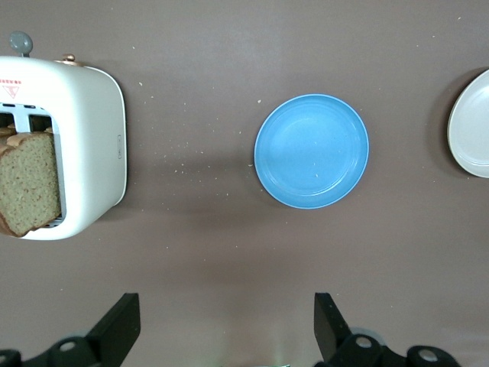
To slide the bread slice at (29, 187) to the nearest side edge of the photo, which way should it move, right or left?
left
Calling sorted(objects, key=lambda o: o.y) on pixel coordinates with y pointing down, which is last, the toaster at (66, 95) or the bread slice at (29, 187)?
the bread slice
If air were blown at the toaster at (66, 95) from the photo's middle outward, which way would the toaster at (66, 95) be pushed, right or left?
left
